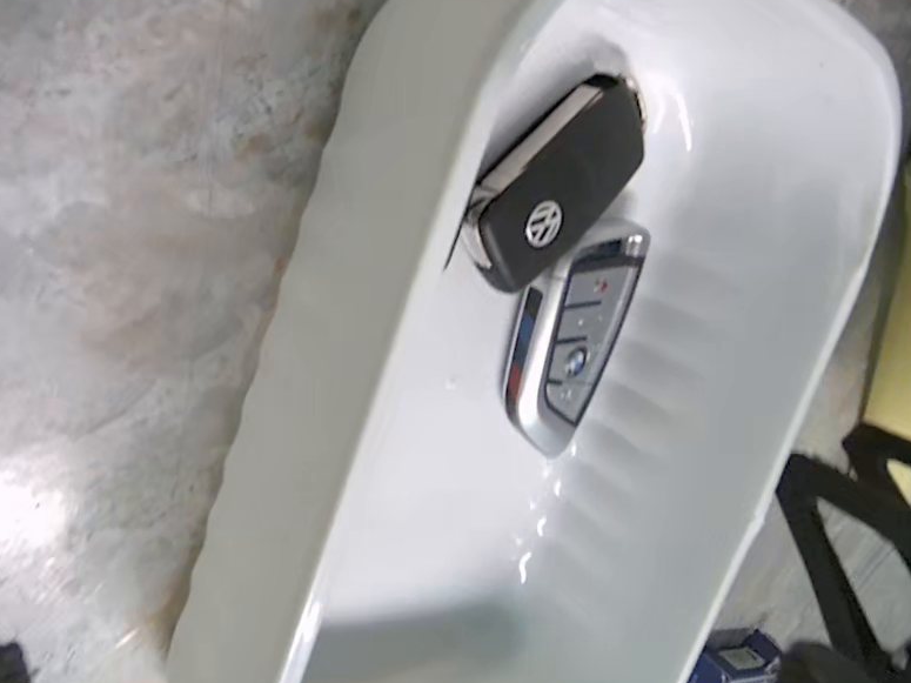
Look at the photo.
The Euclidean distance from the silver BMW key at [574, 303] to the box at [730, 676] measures 11.0 inches.
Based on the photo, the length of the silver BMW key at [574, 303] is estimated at 2.7 inches.
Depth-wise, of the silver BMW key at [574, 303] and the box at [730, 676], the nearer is the silver BMW key.
